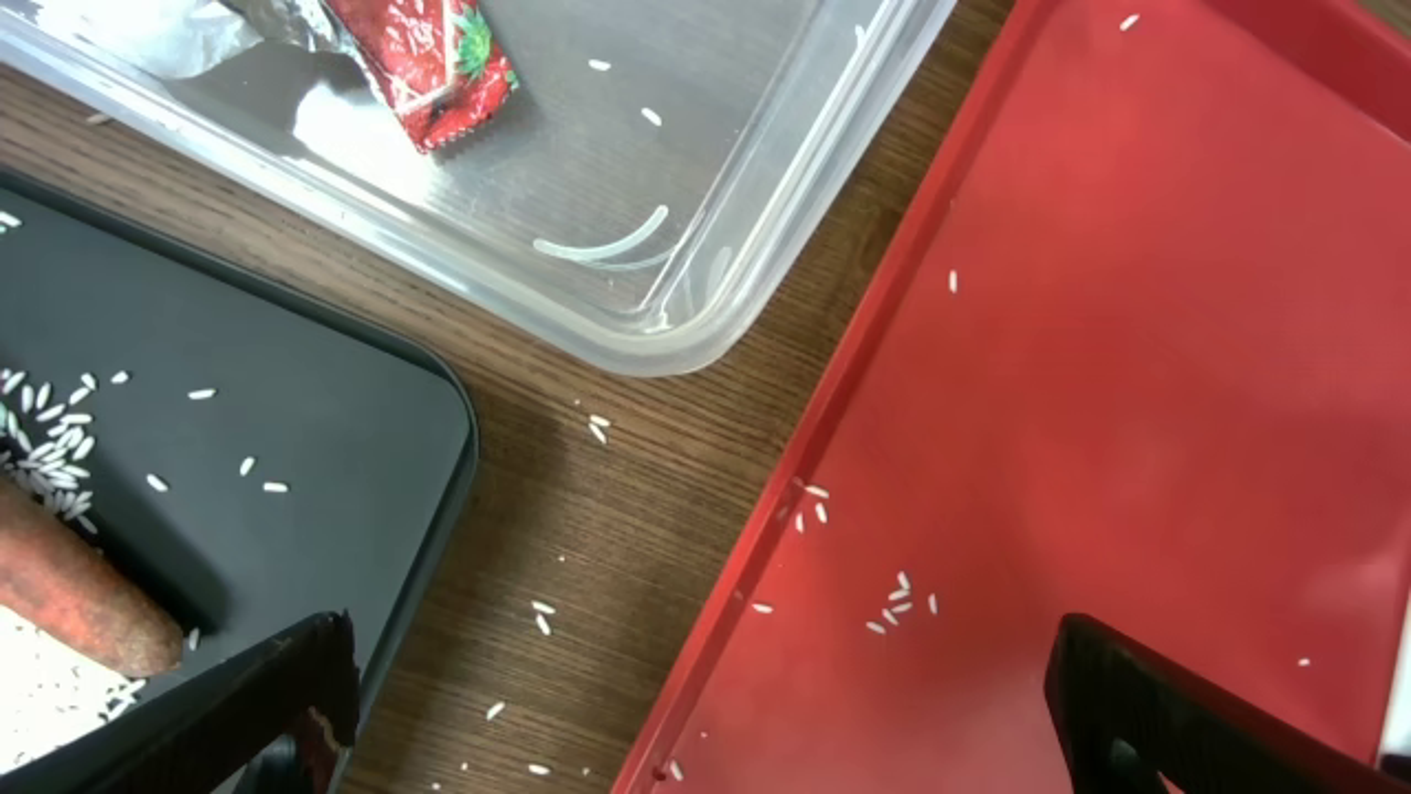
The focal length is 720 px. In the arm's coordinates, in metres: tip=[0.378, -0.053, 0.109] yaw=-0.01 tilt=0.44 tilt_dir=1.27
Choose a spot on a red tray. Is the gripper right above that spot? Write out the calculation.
Red tray: pixel (1105, 433)
Spot straight below the gripper: (648, 499)
Gap right in the image: about 0.147 m
Gap up in the image: about 0.020 m
Image right, in the arm's axes = (cos(yaw), sin(yaw)) = (cos(-0.01), sin(-0.01)) = (1.000, -0.010)
Image up, in the arm's axes = (-sin(yaw), cos(yaw)) = (0.010, 1.000)
Move = gap right * image right + gap up * image up = 0.147 * (1.000, -0.010) + 0.020 * (0.010, 1.000) = (0.147, 0.019) m
Target = tip + move = (0.378, -0.053) + (0.147, 0.019) = (0.525, -0.034) m
Length of the move = sqrt(0.147^2 + 0.019^2) = 0.148 m
Lined up (within 0.02 m)? 0.148 >= 0.02, so no
